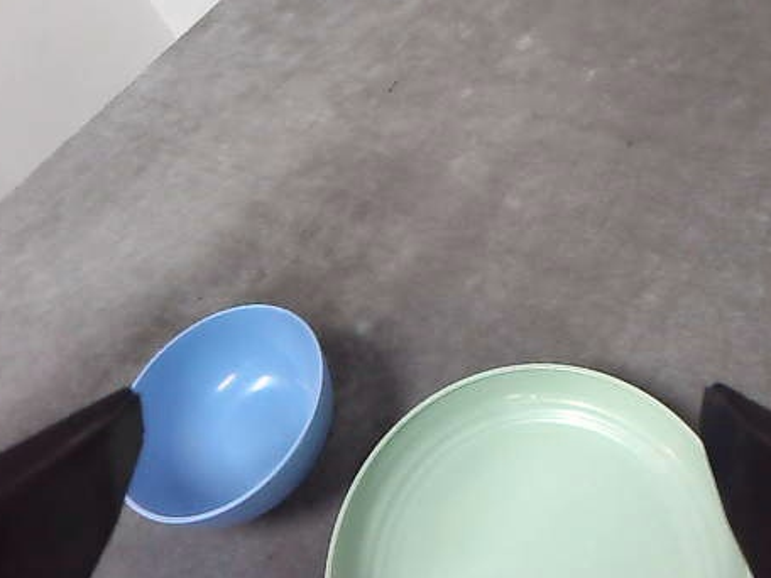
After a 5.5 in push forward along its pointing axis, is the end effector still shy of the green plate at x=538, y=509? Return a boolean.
true
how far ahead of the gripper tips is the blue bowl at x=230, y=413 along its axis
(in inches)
12.1 in
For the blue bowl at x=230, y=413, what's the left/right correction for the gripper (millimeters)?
left: 122 mm
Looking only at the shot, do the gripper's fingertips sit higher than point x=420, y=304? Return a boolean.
false
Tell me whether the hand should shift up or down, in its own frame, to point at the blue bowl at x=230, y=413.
down
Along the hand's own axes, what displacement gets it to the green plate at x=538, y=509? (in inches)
right: 2.3 in, down: 7.9 in, forward: 8.0 in
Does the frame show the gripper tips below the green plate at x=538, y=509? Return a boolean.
false
